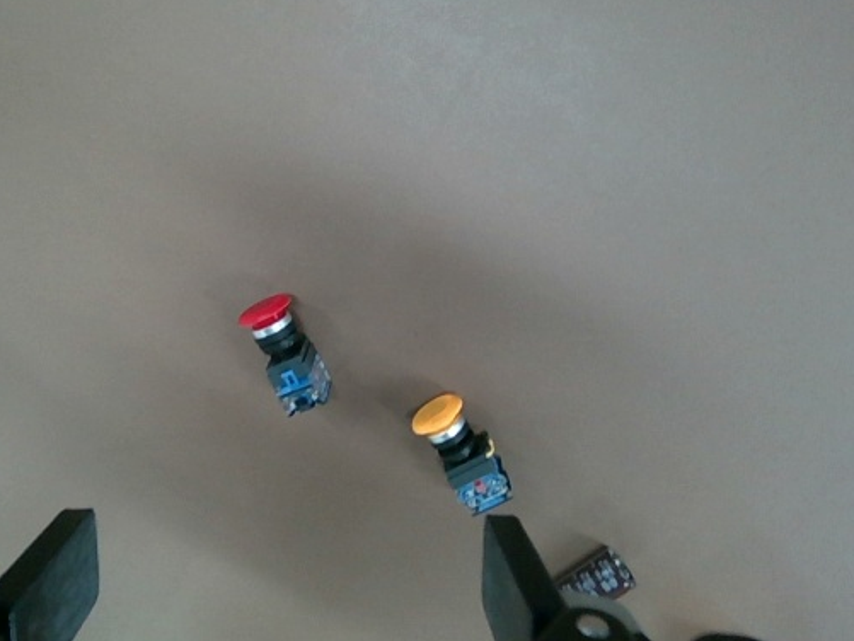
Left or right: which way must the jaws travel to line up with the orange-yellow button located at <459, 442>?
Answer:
right
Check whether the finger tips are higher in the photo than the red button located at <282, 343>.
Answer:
no
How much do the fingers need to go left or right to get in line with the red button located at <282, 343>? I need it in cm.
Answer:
left by 2.5 cm
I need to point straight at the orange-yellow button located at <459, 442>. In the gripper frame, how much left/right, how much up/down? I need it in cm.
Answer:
right by 9.5 cm; down by 7.6 cm
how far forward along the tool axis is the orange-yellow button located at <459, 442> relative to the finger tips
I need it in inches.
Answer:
10.9 in
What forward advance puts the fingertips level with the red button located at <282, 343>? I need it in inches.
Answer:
11.0 in
